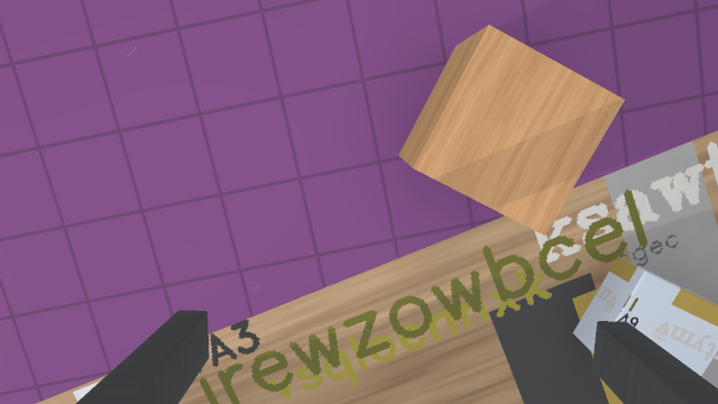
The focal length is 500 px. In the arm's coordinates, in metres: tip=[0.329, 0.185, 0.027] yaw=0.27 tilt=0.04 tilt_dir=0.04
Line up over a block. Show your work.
Block: pixel (509, 128)
Where the gripper would land: (380, 248)
Gap right in the picture ≈ 0.041 m
Gap up in the picture ≈ 0.058 m
Picture right, in the arm's axes = (cos(yaw), sin(yaw)) = (cos(0.27), sin(0.27)) = (0.964, 0.267)
Picture up, in the arm's axes = (-sin(yaw), cos(yaw)) = (-0.267, 0.964)
Move = gap right * picture right + gap up * picture up = 0.041 * (0.964, 0.267) + 0.058 * (-0.267, 0.964) = (0.024, 0.067) m
Goal = tip + move = (0.329, 0.185) + (0.024, 0.067) = (0.353, 0.252) m
Distance to move = sqrt(0.024^2 + 0.067^2) = 0.071 m
Lined up to begin with (within 0.02 m)? 0.071 >= 0.02, so no
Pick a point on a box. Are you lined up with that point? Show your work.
Box: pixel (656, 315)
Where the gripper would land: (380, 248)
Gap right in the picture ≈ 0.121 m
Gap up in the picture ≈ -0.022 m
Picture right, in the arm's axes = (cos(yaw), sin(yaw)) = (cos(0.27), sin(0.27)) = (0.964, 0.267)
Picture up, in the arm's axes = (-sin(yaw), cos(yaw)) = (-0.267, 0.964)
Move = gap right * picture right + gap up * picture up = 0.121 * (0.964, 0.267) + (-0.022) * (-0.267, 0.964) = (0.123, 0.011) m
Goal = tip + move = (0.329, 0.185) + (0.123, 0.011) = (0.452, 0.196) m
Distance to move = sqrt(0.123^2 + 0.011^2) = 0.123 m
Lined up (within 0.02 m)? 0.123 >= 0.02, so no
